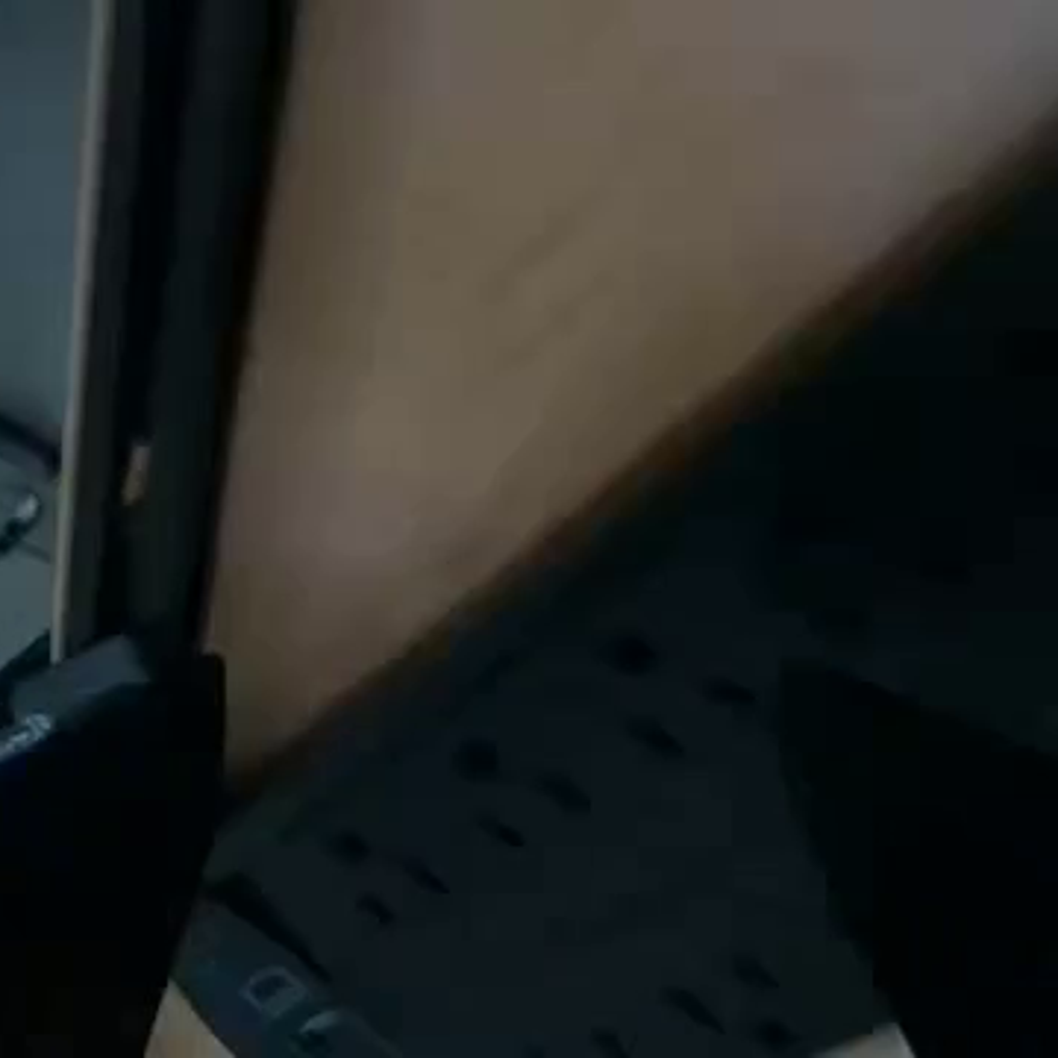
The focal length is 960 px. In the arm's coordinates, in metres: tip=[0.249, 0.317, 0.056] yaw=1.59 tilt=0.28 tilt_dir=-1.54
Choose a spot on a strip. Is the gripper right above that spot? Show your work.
Strip: at (580, 853)
Going straight down, the gripper lands at: (546, 582)
Offset right in the picture ≈ 0.008 m
Offset up in the picture ≈ -0.049 m
Picture right, in the arm's axes = (cos(yaw), sin(yaw)) = (cos(1.59), sin(1.59)) = (-0.019, 1.000)
Picture up, in the arm's axes = (-sin(yaw), cos(yaw)) = (-1.000, -0.019)
Move = offset right × picture right + offset up × picture up = 0.008 × (-0.019, 1.000) + (-0.049) × (-1.000, -0.019) = (0.049, 0.009) m
Target = tip + move = (0.249, 0.317) + (0.049, 0.009) = (0.298, 0.326) m
Length of the move = √(0.049² + 0.009²) = 0.050 m
Lined up (within 0.02 m)? 0.050 ≥ 0.02, so no
